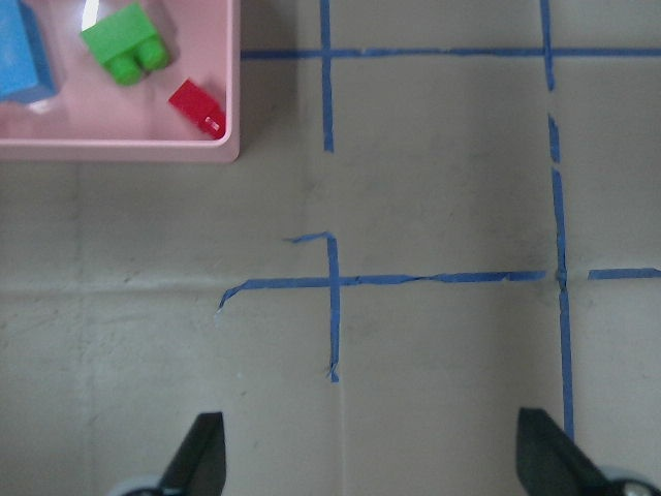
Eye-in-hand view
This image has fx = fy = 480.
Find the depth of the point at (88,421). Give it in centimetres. about 46.5 cm
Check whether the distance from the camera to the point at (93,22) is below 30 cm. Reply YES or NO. NO
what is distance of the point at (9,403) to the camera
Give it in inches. about 18.2 in
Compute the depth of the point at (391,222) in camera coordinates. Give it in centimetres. about 48.9 cm
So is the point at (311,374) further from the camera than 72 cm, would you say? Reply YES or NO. NO
